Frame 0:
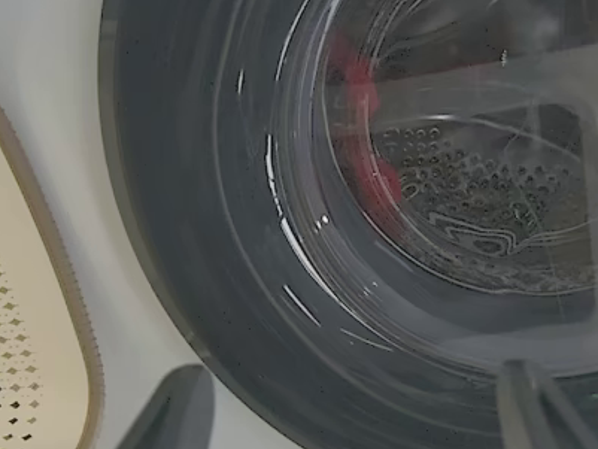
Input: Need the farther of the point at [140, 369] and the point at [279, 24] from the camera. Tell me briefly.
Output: The point at [140, 369], I'd say.
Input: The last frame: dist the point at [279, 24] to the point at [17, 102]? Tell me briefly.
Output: Around 164 mm, point to point.
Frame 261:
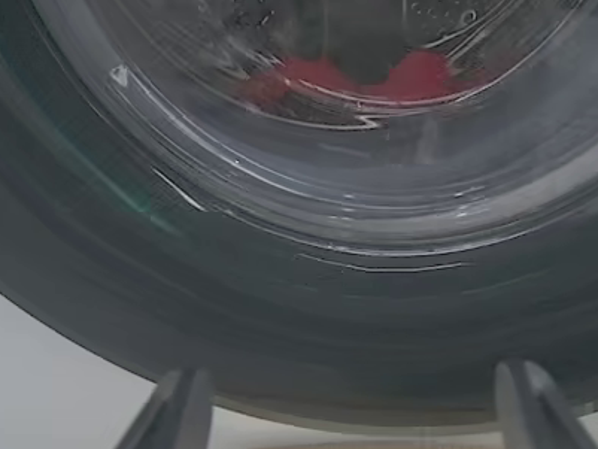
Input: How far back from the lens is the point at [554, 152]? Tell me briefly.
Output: Its depth is about 353 mm.
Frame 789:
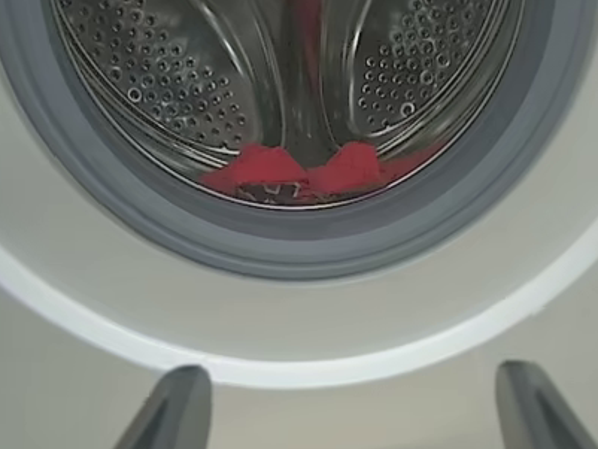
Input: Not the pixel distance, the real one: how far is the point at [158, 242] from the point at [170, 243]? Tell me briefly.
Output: Looks like 7 mm.
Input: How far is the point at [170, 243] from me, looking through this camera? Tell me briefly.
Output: Approximately 442 mm.
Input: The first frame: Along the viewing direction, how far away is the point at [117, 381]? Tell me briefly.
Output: The depth is 515 mm.
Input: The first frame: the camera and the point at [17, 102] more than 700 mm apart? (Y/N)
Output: N
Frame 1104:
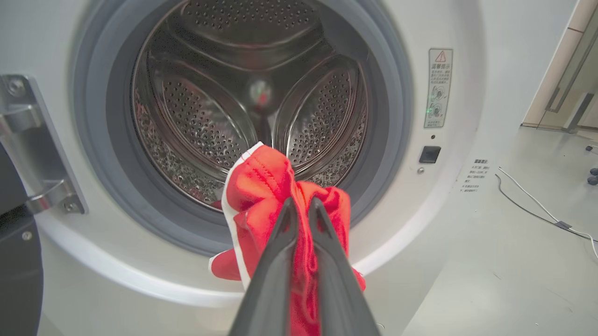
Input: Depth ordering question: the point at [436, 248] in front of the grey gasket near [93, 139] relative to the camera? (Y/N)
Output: N
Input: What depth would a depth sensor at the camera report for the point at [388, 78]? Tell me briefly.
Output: The camera is 221 mm from the point at [388, 78].
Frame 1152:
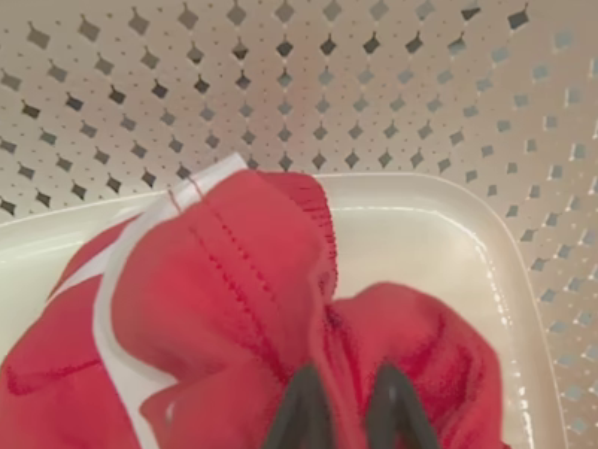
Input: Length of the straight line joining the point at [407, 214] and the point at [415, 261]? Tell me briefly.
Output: That's roughly 16 mm.
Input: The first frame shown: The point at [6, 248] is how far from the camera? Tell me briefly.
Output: Maybe 477 mm.
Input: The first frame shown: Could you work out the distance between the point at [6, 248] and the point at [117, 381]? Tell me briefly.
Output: About 118 mm, straight-line.
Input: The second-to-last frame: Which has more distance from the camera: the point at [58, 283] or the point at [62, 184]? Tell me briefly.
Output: The point at [58, 283] is further away.
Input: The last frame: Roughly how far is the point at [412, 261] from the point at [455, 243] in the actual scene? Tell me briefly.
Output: roughly 16 mm
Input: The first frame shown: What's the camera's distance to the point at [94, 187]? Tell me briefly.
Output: The point at [94, 187] sits about 456 mm away.
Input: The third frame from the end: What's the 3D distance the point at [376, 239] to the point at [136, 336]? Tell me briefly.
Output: ~161 mm
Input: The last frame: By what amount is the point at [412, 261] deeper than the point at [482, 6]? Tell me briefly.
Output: Roughly 68 mm farther from the camera.
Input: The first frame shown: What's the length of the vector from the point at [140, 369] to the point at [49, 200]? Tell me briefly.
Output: My estimate is 129 mm.
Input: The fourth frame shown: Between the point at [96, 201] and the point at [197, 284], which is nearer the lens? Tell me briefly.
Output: Looks like the point at [96, 201].
